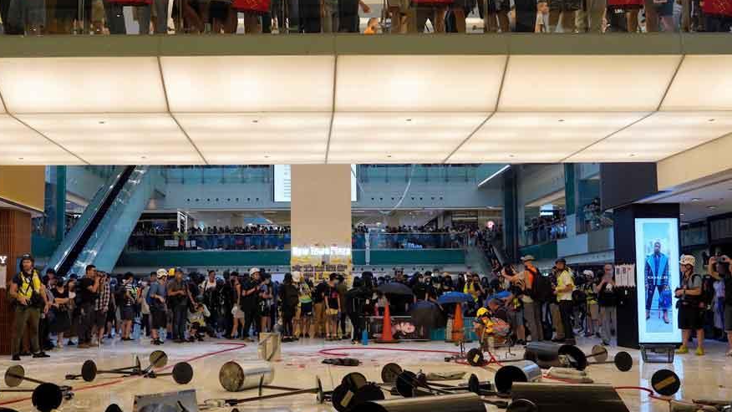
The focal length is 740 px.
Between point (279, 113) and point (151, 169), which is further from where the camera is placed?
point (151, 169)

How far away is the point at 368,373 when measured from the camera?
10959 millimetres

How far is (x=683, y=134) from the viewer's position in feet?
40.1

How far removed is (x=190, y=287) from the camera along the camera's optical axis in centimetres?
1897

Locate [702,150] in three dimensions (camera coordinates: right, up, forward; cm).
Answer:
(570, 93, 1304)

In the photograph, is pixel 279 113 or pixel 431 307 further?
pixel 431 307

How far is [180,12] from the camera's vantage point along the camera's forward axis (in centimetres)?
953

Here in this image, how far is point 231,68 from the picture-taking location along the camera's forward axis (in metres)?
9.46

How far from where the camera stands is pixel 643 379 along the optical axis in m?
10.1

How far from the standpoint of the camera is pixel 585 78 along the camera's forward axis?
10.0m

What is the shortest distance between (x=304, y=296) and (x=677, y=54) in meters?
11.8

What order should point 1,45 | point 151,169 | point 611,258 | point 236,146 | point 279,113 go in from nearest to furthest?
point 1,45
point 279,113
point 236,146
point 611,258
point 151,169

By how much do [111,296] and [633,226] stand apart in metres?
12.8

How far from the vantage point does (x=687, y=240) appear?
21.6 metres

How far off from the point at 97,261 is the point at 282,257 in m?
11.3

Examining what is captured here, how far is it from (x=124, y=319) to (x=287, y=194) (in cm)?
2111

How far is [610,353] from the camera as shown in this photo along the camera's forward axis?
14.7 m

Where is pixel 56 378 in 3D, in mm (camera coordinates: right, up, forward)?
(-4369, -2430, 10177)

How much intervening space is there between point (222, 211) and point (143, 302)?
21930 mm

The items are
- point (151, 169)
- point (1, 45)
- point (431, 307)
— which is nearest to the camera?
point (1, 45)

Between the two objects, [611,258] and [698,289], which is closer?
[698,289]

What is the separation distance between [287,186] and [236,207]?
3.01 metres

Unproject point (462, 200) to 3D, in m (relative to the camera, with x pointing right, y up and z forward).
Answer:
(5.10, 0.26, 39.90)
